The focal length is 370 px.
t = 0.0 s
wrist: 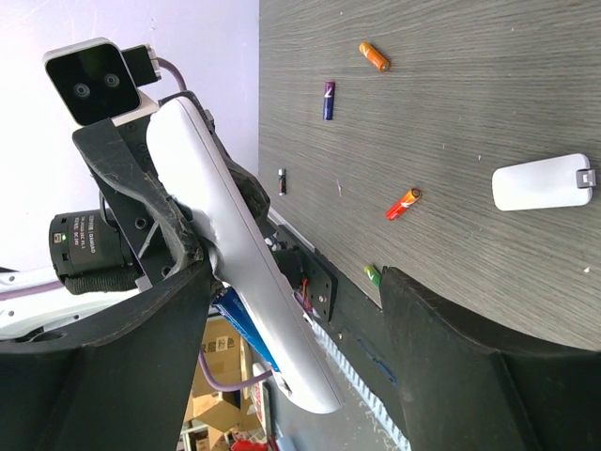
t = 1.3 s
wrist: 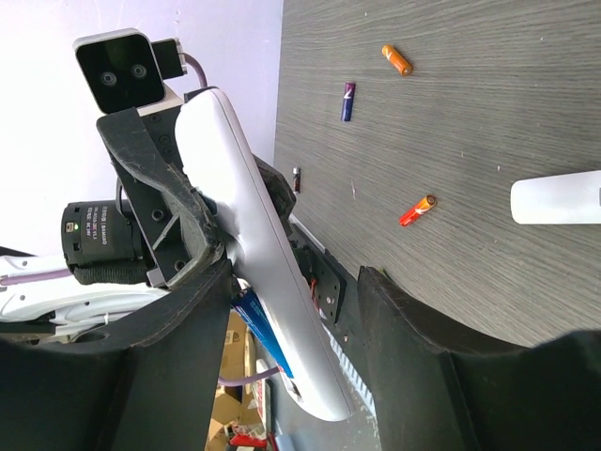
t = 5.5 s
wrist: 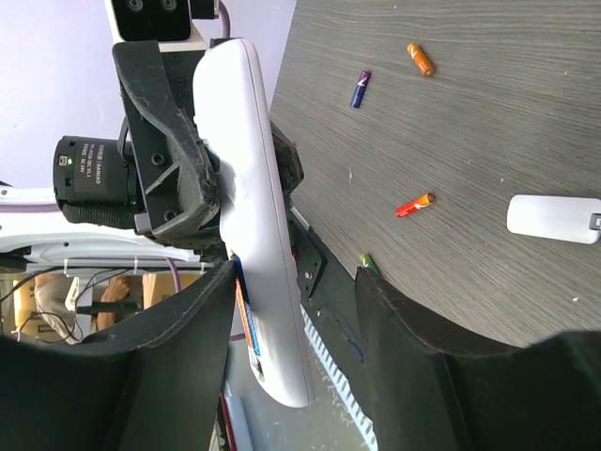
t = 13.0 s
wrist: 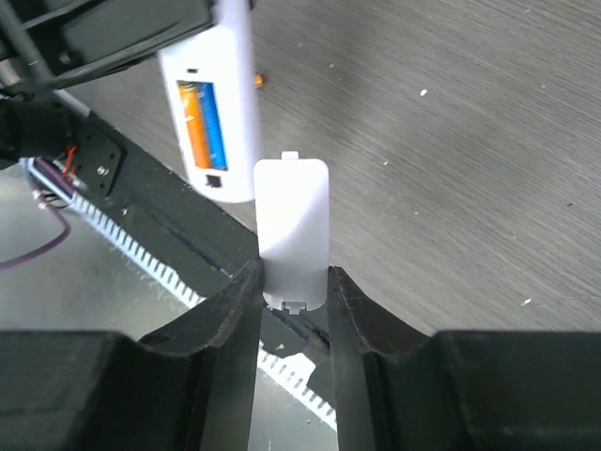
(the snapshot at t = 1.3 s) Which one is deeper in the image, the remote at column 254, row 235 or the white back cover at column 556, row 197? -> the white back cover
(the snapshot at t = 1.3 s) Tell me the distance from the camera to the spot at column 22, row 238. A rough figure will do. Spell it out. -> sixty-six centimetres
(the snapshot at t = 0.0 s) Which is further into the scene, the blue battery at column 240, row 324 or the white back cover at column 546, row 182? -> the white back cover
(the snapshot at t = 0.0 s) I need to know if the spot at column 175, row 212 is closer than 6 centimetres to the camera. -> no
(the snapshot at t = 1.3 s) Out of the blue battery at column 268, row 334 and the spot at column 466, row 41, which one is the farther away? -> the spot at column 466, row 41
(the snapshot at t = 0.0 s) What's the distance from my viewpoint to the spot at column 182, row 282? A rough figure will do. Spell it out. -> twelve centimetres
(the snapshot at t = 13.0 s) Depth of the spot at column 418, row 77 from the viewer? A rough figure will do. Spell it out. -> twenty-nine centimetres
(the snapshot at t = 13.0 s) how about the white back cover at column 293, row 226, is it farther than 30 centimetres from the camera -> no
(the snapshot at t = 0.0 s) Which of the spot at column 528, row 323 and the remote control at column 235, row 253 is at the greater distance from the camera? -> the spot at column 528, row 323
